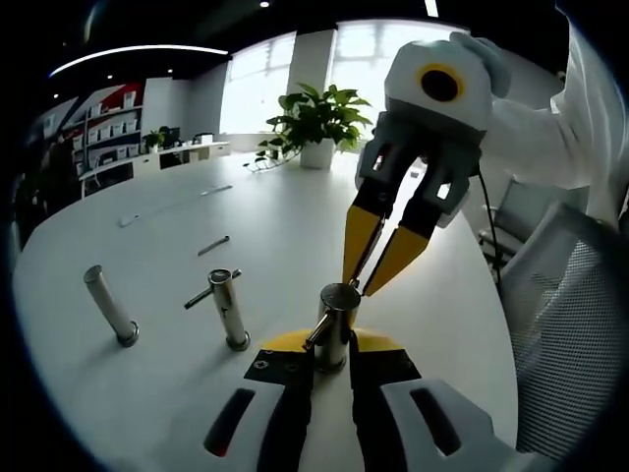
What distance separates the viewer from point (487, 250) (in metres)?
1.852

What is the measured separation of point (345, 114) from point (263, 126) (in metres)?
2.878

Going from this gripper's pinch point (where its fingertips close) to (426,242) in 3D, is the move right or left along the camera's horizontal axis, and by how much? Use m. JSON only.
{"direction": "right", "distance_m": 0.053}

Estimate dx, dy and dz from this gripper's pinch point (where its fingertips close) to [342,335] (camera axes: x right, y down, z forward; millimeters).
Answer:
(4, -9, -14)

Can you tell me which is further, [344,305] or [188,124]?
[188,124]

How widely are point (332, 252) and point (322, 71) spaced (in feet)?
9.401

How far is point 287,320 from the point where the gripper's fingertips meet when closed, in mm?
56

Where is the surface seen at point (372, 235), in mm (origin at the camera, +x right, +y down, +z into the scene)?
(27, -3, 121)

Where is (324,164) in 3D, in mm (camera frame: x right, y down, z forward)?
(-12, -297, 783)

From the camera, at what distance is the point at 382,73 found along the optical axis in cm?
184.0

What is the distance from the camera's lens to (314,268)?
22.4cm

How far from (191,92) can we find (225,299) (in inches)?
236.47

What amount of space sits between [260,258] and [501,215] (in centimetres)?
220.7

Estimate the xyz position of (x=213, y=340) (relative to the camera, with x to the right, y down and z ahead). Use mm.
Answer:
(-85, 75, 125)

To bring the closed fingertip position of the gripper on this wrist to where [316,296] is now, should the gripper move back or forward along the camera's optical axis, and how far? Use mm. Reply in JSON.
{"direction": "forward", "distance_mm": 72}

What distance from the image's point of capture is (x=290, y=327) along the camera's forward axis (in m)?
0.151

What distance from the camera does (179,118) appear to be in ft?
11.348

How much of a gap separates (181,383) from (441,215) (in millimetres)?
200

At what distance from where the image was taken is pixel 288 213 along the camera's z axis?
13.82 inches

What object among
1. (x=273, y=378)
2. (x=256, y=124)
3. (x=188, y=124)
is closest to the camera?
(x=273, y=378)

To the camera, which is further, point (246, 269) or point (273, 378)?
point (246, 269)

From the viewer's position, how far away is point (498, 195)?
1727mm

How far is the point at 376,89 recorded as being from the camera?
1.970 metres

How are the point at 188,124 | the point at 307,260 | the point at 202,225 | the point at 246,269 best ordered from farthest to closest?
the point at 188,124, the point at 202,225, the point at 307,260, the point at 246,269

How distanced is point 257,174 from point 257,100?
321.4 centimetres

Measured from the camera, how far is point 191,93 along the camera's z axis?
3.386m

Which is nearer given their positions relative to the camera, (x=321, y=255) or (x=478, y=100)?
(x=478, y=100)
